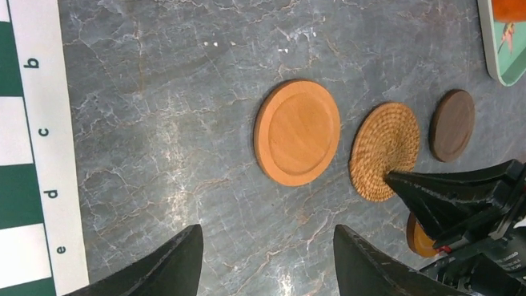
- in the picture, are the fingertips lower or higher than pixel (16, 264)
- Higher
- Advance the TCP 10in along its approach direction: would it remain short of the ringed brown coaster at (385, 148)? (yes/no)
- No
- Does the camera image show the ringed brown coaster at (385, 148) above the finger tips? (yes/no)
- Yes
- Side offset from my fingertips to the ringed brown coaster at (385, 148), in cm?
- Right: 12.3cm
